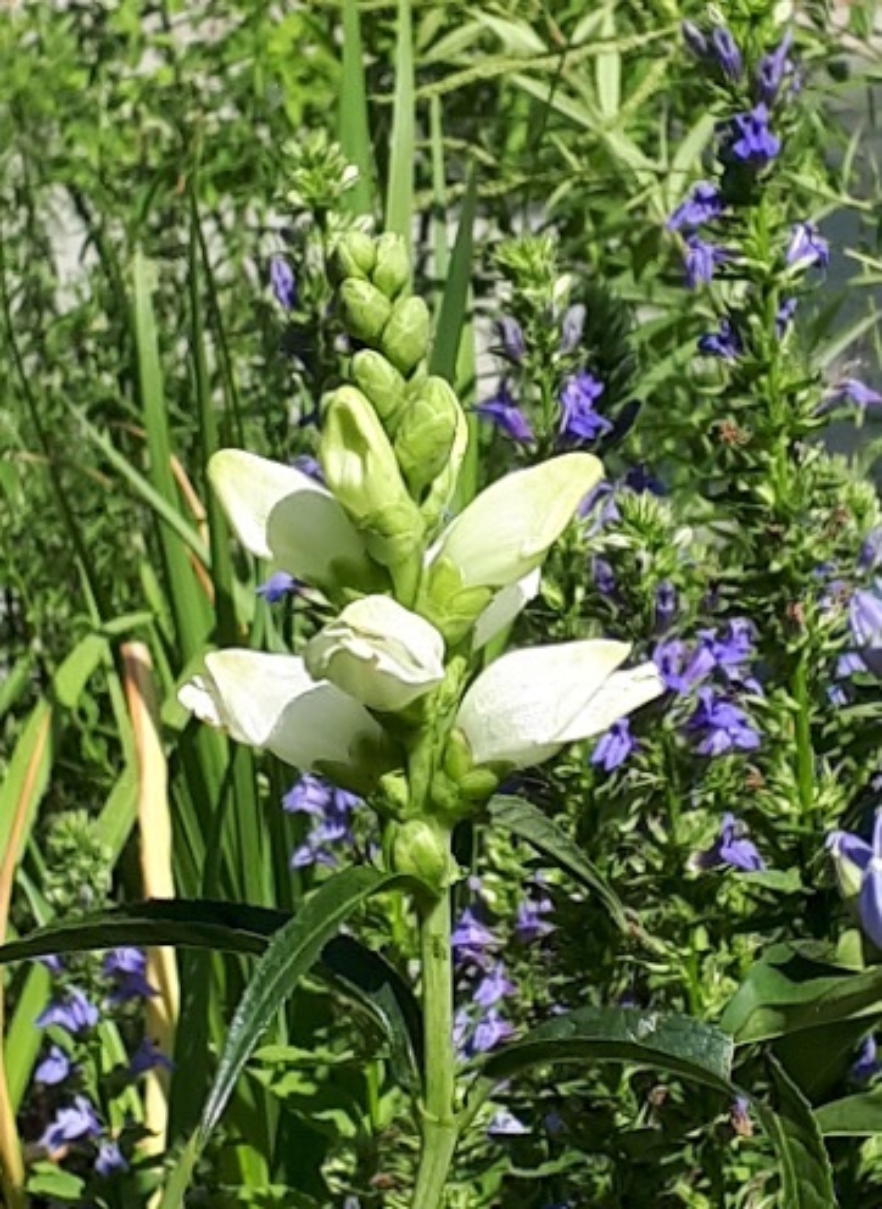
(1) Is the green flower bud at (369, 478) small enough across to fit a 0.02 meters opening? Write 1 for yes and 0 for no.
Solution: 1
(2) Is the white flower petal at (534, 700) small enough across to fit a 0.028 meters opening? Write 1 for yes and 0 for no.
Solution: 1
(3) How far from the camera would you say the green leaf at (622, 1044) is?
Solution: Approx. 0.430 meters
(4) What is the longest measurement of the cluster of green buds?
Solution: Approx. 0.090 meters
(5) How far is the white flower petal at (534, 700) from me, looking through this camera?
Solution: Approx. 0.450 meters
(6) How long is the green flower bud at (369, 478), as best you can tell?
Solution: Approx. 0.024 meters
